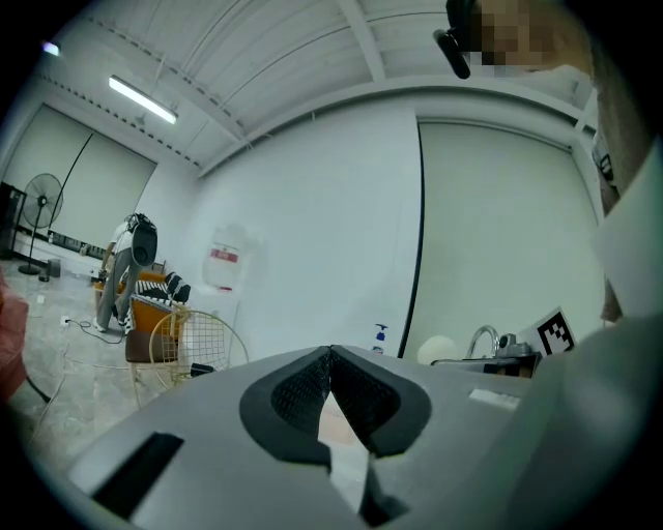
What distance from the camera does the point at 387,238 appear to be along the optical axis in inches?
27.90

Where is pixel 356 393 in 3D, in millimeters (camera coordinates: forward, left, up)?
(71, -14, -71)

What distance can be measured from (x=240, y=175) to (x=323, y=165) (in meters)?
1.38

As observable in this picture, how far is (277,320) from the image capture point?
876 millimetres

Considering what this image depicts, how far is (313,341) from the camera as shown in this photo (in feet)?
2.45

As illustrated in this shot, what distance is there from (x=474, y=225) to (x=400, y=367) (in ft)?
3.29

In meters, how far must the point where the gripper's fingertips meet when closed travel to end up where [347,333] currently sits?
0.63

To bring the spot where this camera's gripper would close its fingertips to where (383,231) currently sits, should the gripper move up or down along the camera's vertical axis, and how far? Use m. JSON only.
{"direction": "up", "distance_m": 0.216}

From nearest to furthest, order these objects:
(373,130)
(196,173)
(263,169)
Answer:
(373,130), (263,169), (196,173)

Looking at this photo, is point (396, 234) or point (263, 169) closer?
point (396, 234)

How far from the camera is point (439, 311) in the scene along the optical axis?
0.67 m

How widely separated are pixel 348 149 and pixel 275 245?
0.88 metres

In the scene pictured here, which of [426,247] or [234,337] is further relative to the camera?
[234,337]

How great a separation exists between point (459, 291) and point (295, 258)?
91.3 cm

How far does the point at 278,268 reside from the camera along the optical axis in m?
0.97

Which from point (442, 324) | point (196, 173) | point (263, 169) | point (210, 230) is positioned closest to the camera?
point (442, 324)

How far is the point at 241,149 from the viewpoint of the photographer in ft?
6.61

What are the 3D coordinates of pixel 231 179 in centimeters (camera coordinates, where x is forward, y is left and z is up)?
(184.1, 141.4, 121.7)

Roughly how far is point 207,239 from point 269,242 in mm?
1287

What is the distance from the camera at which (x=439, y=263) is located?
720 millimetres

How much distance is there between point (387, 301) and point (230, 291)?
42.05 inches

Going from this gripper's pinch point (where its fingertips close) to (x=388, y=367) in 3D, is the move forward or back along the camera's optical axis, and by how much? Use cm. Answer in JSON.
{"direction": "back", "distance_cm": 4.0}

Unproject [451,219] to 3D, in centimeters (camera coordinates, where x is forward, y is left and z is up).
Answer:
(73.4, -67.4, 25.3)

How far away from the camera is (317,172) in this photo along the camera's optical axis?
3.442 ft

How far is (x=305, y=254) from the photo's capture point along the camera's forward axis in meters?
0.90

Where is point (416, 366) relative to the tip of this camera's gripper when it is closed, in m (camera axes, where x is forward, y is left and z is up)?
(-0.044, -0.036, 0.001)

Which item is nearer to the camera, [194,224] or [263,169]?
[263,169]
